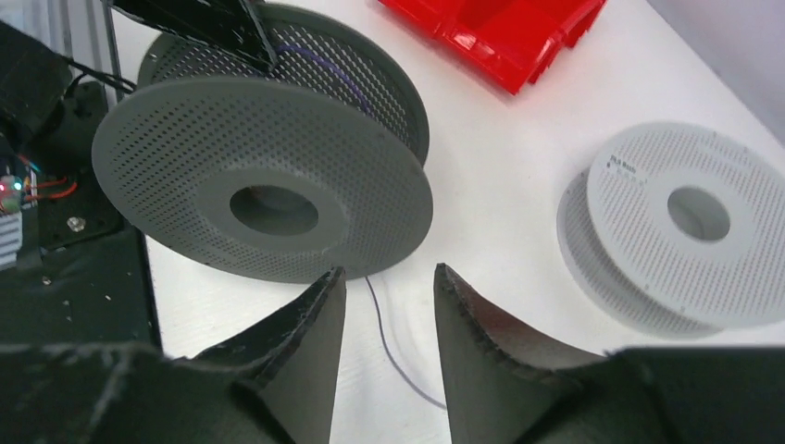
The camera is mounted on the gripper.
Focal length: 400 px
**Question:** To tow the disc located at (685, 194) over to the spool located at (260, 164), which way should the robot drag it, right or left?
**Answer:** left

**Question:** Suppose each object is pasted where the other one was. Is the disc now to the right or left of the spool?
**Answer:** left

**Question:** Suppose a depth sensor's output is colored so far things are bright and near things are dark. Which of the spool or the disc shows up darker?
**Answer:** the spool

